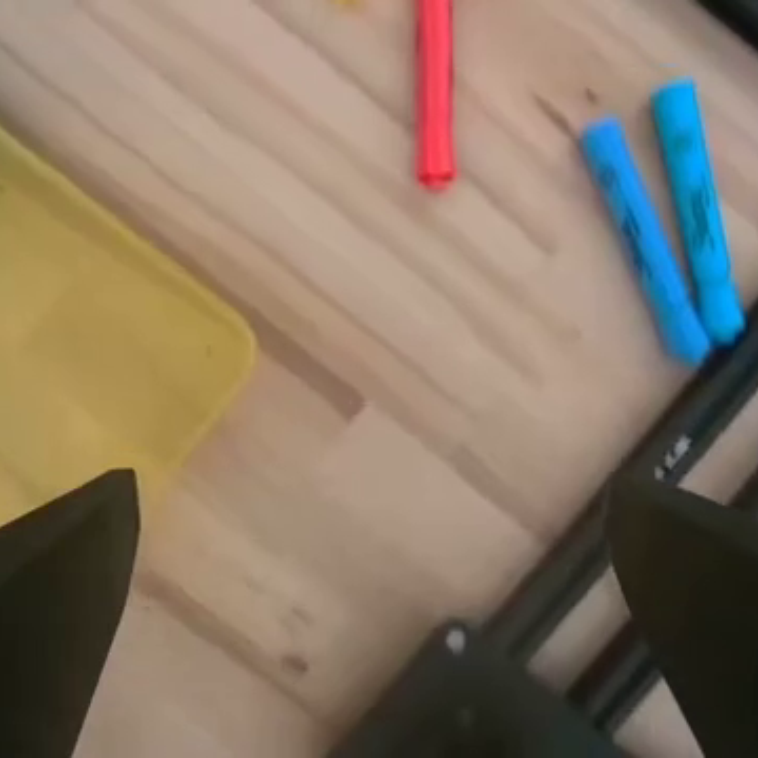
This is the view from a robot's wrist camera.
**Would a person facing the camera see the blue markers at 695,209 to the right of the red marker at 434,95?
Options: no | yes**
no

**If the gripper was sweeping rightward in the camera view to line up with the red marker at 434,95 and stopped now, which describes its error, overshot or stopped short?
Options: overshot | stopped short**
stopped short

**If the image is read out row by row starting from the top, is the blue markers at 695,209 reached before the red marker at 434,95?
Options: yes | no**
no

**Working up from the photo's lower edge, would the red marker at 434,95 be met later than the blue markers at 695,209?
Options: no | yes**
yes

